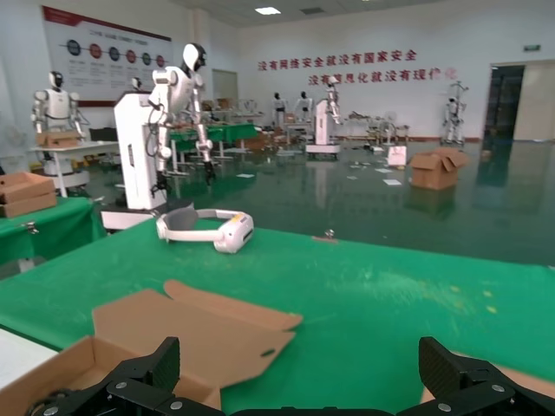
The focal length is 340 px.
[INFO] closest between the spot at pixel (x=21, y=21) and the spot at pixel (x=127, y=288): spot at pixel (x=127, y=288)
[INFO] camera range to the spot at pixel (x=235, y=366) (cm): 46.8
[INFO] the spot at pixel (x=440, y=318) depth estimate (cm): 61.3
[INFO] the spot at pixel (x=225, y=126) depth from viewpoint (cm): 677.4
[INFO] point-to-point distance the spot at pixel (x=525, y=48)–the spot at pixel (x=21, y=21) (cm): 826.6
